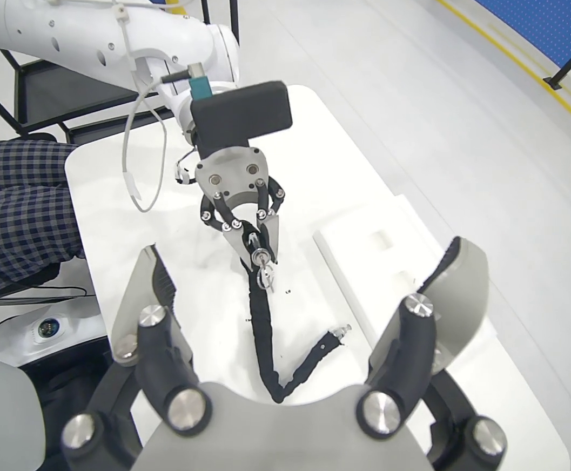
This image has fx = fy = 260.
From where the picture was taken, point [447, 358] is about 7.4 cm away.
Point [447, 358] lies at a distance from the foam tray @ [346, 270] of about 37.3 cm.
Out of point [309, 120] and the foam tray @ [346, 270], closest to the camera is the foam tray @ [346, 270].
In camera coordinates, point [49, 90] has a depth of 86.7 cm.
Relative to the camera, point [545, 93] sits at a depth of 192.8 cm.
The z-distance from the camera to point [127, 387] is 7.8 cm.
